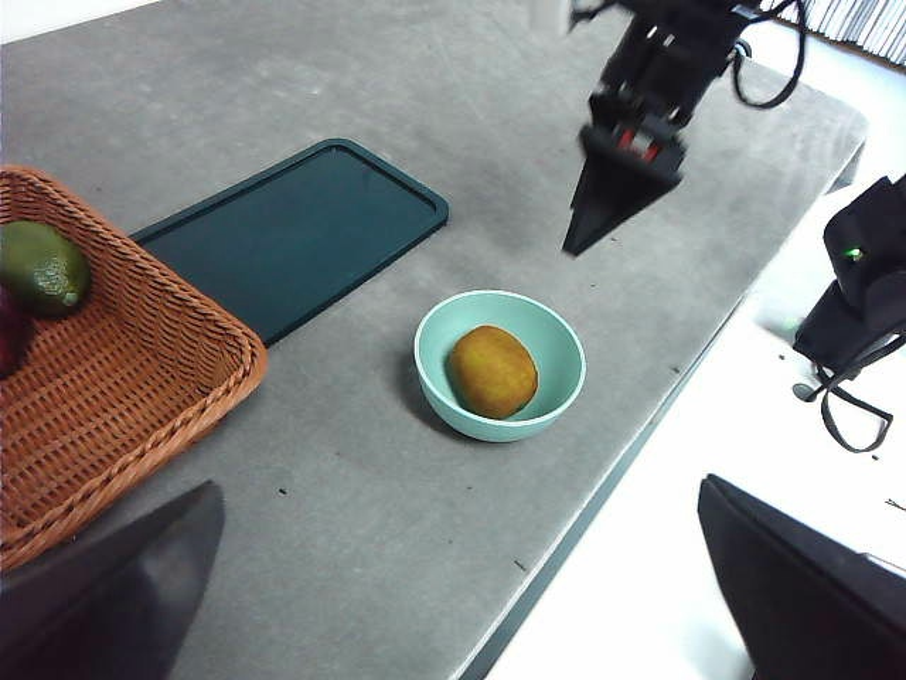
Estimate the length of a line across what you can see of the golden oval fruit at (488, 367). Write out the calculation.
True span ≈ 6.9 cm
Opposite edges: (466, 333), (516, 412)
Span in the image = √((516 - 466)² + (412 - 333)²) = 93 px
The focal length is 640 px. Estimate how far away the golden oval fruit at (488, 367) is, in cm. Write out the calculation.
Depth = focal length · true span / span in the image = 640 · 6.9 / 93 = 47.5 cm
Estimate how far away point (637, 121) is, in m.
0.41
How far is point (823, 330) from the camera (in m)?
0.53
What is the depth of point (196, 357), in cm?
43.5
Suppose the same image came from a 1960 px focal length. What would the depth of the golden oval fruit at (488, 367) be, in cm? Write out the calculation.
Depth = focal length · true span / span in the image = 1960 · 6.9 / 93 = 145.4 cm
